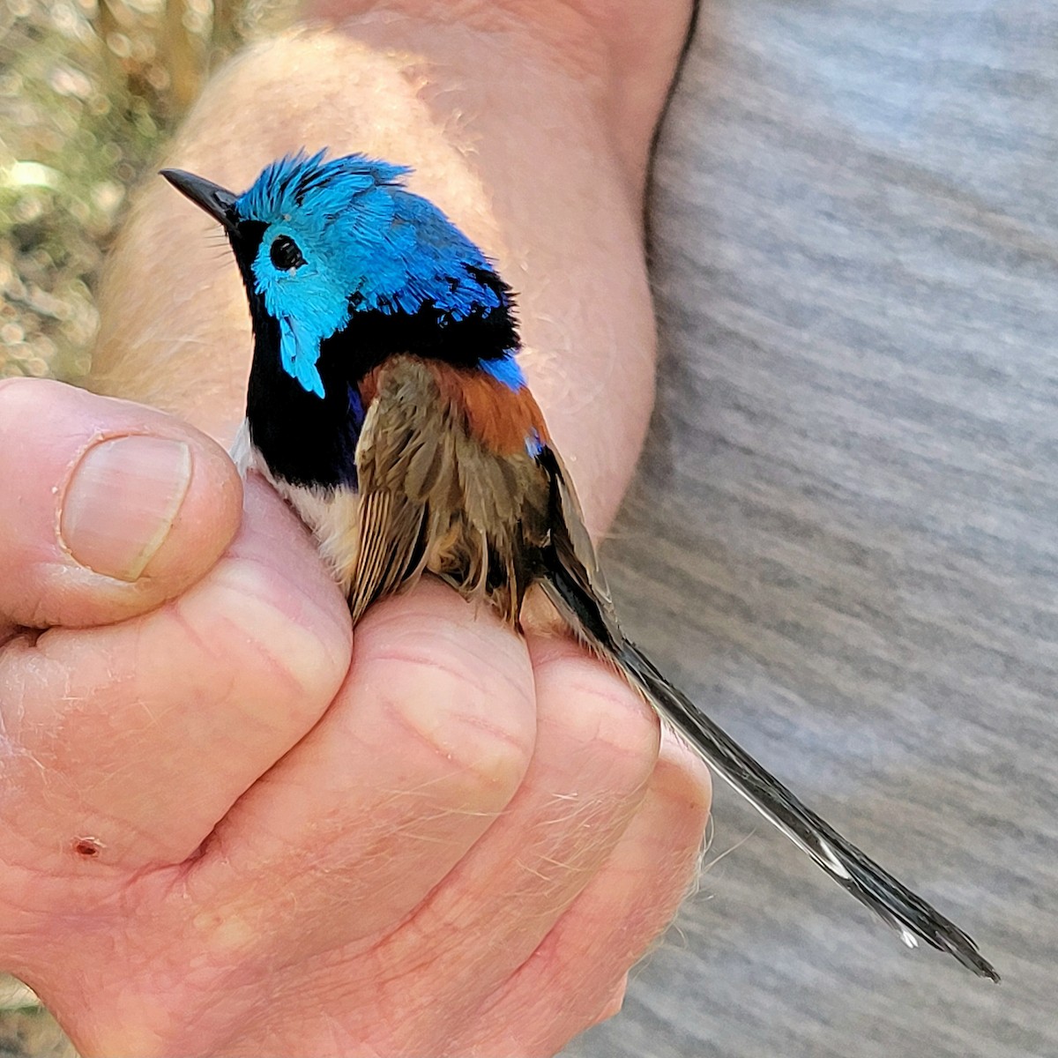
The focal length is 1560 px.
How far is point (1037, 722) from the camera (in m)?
0.21
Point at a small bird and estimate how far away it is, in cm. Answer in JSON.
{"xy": [448, 450], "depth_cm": 14.9}
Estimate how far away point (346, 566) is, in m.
0.15
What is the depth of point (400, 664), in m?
0.14
